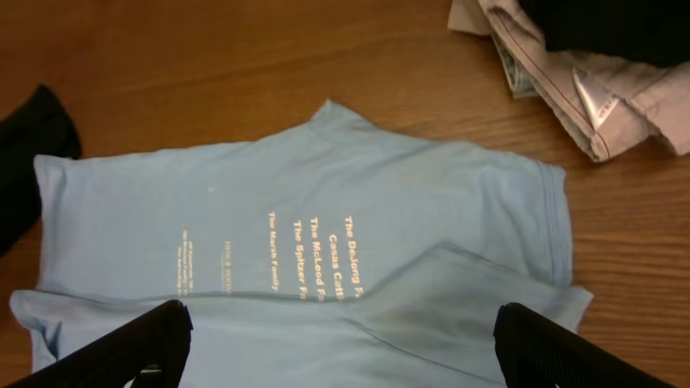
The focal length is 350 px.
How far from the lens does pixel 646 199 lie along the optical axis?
300 millimetres

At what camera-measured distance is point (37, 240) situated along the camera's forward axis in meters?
0.518

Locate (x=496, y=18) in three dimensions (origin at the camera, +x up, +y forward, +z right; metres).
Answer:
(0.146, 0.291, 0.130)

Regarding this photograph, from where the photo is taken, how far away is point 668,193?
29.6 centimetres

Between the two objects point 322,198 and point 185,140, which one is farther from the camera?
point 185,140

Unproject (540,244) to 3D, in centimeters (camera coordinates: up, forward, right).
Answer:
(-4.8, 32.0, 18.3)

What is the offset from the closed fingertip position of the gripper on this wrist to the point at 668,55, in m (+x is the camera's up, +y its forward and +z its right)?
(0.120, 0.122, 0.205)

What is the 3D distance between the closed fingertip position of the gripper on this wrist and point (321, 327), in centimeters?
29.8

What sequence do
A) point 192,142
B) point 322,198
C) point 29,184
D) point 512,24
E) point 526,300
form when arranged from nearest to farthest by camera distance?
1. point 512,24
2. point 526,300
3. point 322,198
4. point 192,142
5. point 29,184

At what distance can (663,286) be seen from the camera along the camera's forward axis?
28.9 cm

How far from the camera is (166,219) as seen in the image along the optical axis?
45.0cm

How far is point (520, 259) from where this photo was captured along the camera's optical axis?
32.3cm

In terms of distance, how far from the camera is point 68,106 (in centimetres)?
53.4

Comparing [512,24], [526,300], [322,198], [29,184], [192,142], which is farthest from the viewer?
[29,184]

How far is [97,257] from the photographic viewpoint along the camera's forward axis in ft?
1.569

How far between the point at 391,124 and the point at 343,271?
0.165 meters

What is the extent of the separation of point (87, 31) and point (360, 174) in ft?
1.660

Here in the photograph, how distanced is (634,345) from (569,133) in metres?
0.186

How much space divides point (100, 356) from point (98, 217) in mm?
518

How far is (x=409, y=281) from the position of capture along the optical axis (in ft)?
1.151

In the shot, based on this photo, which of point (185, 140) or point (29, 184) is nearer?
point (185, 140)

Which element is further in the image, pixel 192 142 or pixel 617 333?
pixel 192 142

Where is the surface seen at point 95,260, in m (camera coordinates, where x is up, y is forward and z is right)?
(-0.094, 0.478, -0.340)

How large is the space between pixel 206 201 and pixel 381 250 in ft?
0.746

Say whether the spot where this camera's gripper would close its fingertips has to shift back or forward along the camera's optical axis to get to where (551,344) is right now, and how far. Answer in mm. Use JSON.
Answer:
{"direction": "back", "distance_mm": 24}

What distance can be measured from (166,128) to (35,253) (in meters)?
0.286

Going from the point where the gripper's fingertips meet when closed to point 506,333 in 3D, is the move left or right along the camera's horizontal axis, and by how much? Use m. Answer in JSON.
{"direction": "right", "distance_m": 0.042}
